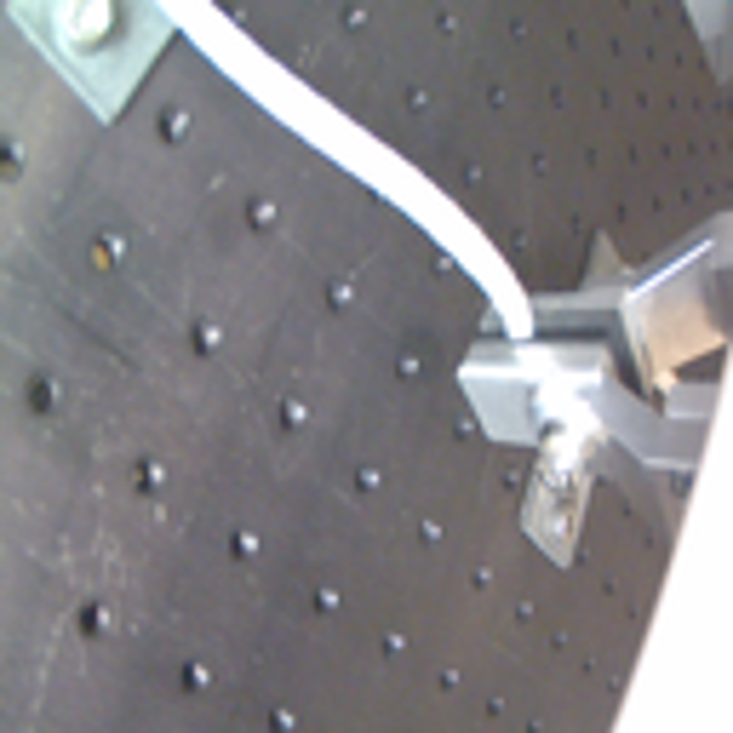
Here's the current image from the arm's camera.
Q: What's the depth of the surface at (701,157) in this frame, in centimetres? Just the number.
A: 28.4
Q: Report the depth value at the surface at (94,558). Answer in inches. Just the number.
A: 4.5
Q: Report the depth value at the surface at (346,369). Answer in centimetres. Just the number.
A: 15.2
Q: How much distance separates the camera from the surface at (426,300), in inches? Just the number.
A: 6.6
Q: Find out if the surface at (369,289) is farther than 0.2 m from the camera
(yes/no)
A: No.
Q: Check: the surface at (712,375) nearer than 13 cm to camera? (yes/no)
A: No.
